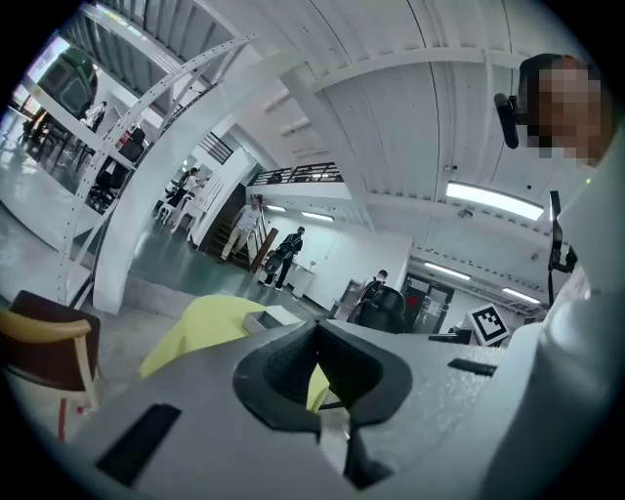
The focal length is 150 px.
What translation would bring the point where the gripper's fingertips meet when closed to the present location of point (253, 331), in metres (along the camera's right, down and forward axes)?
(-0.231, 0.253, 0.368)

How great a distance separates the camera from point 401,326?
76.5 cm

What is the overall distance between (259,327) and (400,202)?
275.3 centimetres

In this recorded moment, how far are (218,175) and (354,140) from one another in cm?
431.1

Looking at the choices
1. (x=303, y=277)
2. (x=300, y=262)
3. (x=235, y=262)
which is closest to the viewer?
(x=235, y=262)

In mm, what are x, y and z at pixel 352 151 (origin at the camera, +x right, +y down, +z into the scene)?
(587, -1500, 2016)

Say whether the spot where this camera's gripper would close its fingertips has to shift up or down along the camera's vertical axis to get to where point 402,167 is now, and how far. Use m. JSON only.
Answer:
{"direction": "up", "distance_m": 1.241}

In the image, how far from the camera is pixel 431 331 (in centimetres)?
400.7

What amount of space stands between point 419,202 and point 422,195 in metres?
0.126

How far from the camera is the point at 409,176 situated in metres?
1.880

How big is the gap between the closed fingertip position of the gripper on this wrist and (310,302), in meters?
3.874

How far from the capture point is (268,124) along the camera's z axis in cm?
593.6

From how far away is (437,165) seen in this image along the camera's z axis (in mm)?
1444

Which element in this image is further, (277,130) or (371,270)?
(277,130)

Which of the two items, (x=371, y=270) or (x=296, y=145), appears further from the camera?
(x=296, y=145)

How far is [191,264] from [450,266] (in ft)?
18.060

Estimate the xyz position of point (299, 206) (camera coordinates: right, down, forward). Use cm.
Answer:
(-51.5, -145.6, 499.8)

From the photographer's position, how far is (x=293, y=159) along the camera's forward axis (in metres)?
7.774

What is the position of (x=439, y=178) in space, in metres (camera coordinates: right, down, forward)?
(1.752, -0.980, 1.574)

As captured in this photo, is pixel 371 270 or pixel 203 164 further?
pixel 203 164

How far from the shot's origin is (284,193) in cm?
437.9

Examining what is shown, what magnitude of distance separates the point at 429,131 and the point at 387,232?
2.669 meters

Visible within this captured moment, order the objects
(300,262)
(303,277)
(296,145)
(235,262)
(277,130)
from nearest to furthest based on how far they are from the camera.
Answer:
(235,262)
(303,277)
(300,262)
(277,130)
(296,145)

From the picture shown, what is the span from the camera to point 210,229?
8.551 feet

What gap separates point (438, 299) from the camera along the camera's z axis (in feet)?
14.083

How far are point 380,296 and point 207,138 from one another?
7.773m

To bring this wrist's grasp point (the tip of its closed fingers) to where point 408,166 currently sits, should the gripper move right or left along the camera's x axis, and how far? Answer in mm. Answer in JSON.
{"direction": "right", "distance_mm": 1338}
